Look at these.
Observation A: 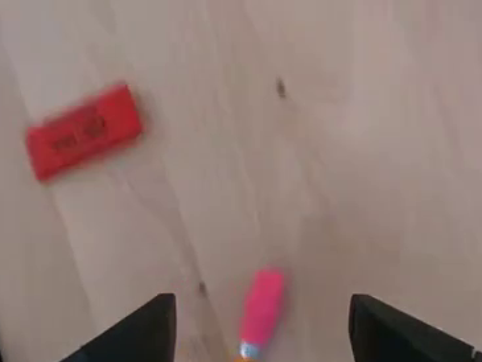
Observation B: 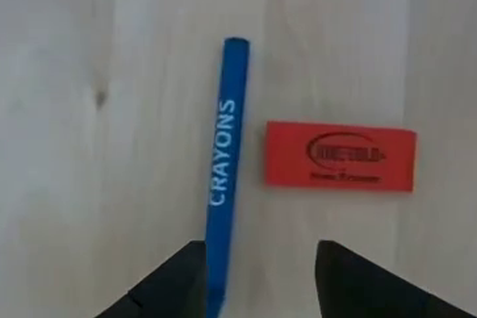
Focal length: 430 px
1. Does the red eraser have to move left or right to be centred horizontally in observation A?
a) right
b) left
a
